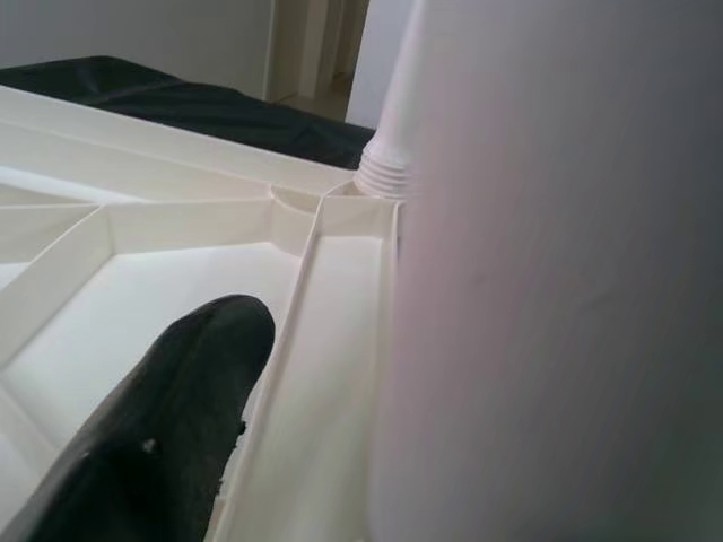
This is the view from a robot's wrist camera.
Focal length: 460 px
The depth of the spot at pixel (249, 333) is 3.5 inches.
The spot at pixel (221, 440) is at a depth of 3.3 inches.
The distance separating the spot at pixel (221, 440) and the spot at pixel (249, 333) is roughly 0.8 inches.
The range from the camera to the spot at pixel (220, 332) is 3.1 inches.
